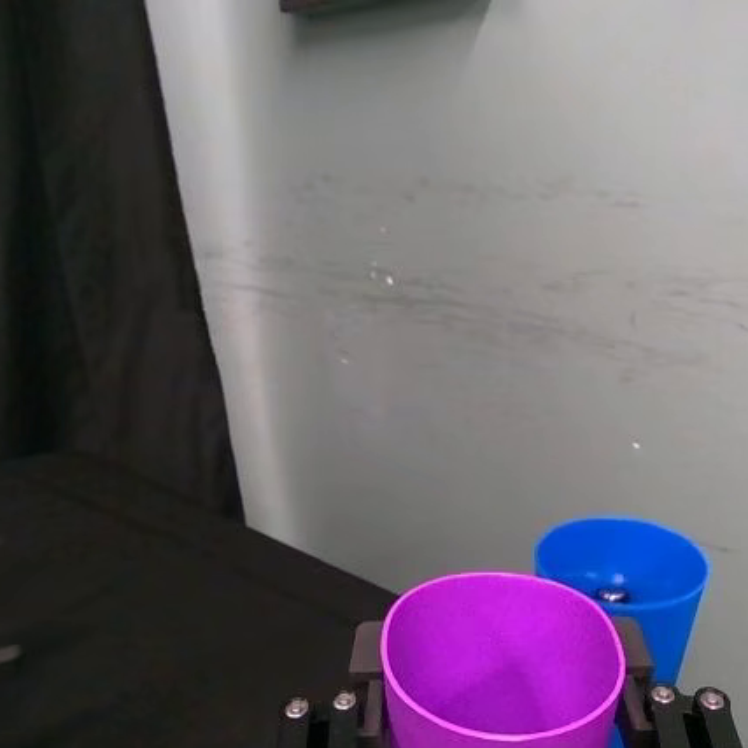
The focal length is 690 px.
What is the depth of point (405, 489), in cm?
91.4
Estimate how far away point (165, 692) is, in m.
0.435
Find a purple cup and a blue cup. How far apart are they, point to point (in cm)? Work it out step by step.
Purple cup: pixel (503, 664), depth ≈ 17.0 cm
Blue cup: pixel (643, 570), depth ≈ 28.1 cm
Offset across the image ≈ 6.7 cm
Depth offset = 28.1 - 17.0 = 11.1 cm
Total distance = sqrt(offset across the image^2 + depth offset^2) = sqrt(6.7^2 + 11.1^2) = 13.0 cm
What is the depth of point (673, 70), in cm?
57.4
